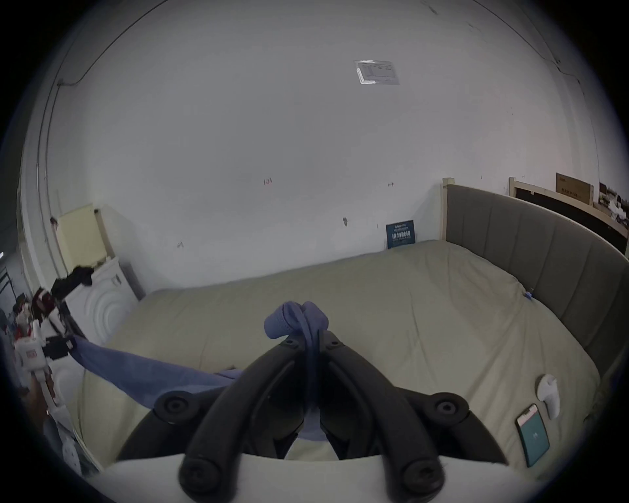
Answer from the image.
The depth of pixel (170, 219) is 0.87 meters.
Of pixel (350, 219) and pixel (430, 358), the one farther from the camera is pixel (350, 219).
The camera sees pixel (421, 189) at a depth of 0.88 meters.
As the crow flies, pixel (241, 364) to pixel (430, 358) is 0.51 meters.
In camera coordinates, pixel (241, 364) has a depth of 0.45 meters.
